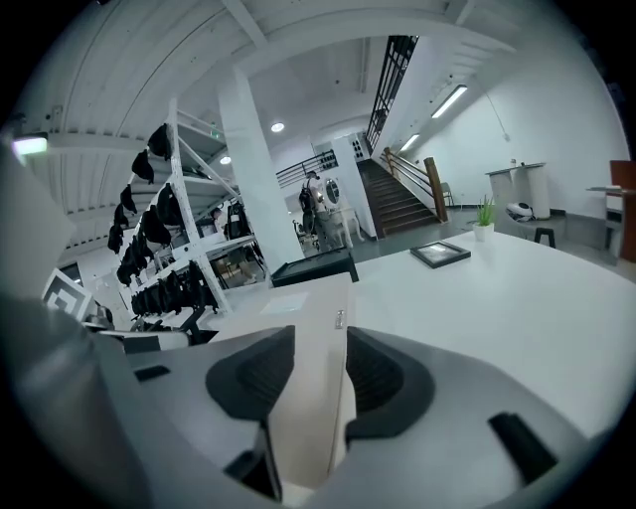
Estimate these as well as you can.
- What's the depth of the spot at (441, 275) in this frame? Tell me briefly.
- Depth: 0.28 m.
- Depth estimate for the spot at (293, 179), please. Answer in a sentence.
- Its depth is about 5.53 m.
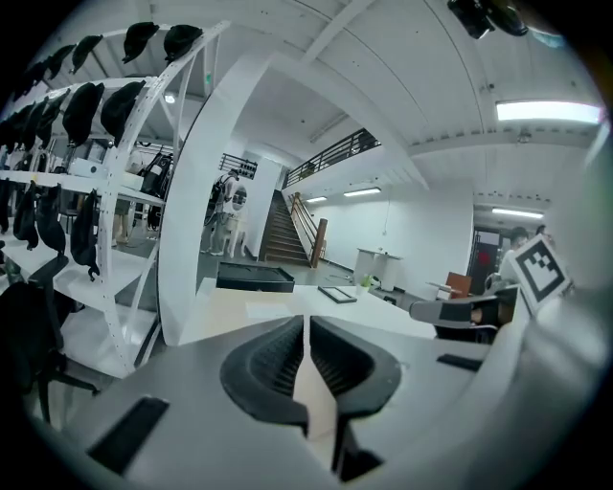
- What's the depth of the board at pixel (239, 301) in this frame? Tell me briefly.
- Depth: 0.28 m.
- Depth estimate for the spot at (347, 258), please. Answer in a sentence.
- Its depth is about 4.26 m.
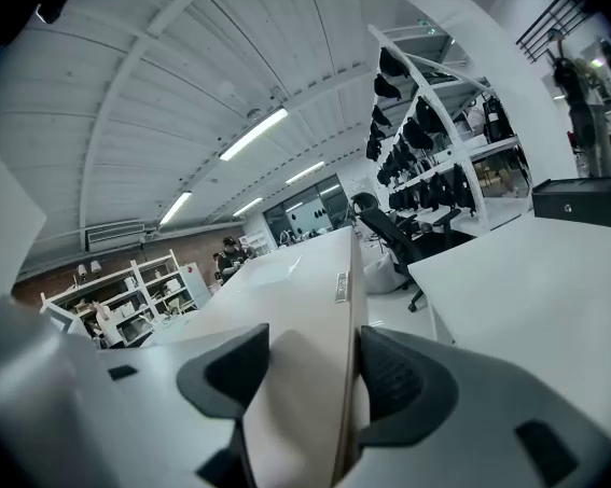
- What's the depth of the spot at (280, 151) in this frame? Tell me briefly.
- Depth: 3.50 m.
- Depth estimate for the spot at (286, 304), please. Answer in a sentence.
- Its depth is about 0.12 m.
